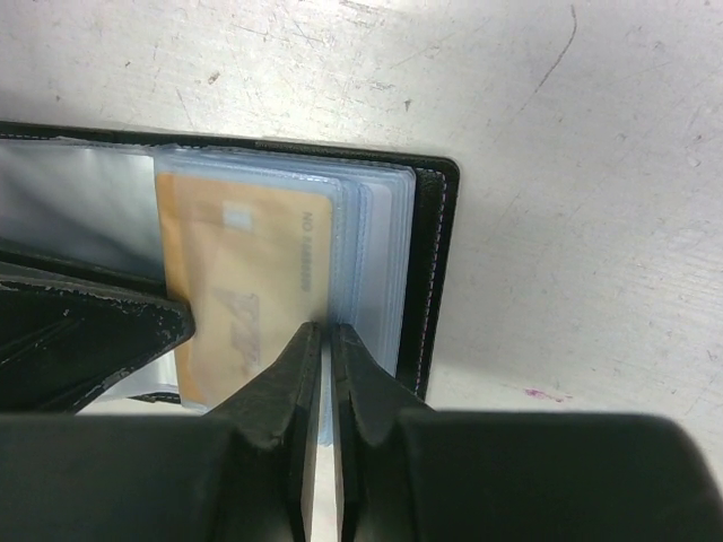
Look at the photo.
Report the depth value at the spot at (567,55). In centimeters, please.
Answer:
Roughly 12.0 cm from the viewpoint.
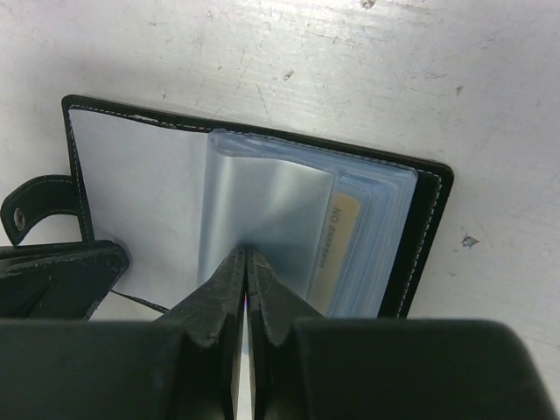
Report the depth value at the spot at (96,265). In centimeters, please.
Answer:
Roughly 16.6 cm from the viewpoint.
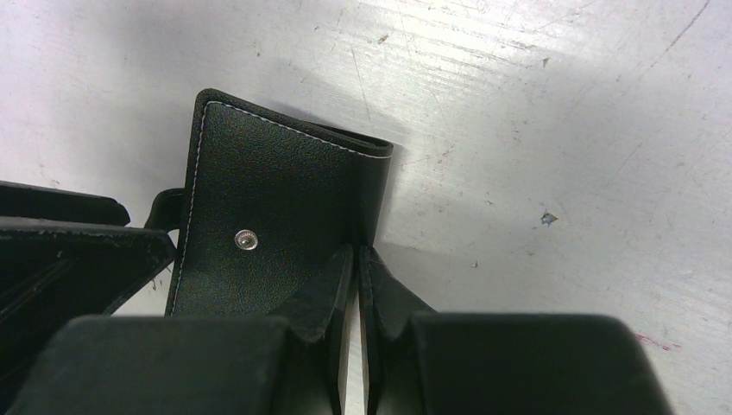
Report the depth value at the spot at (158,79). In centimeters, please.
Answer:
Roughly 17.0 cm from the viewpoint.
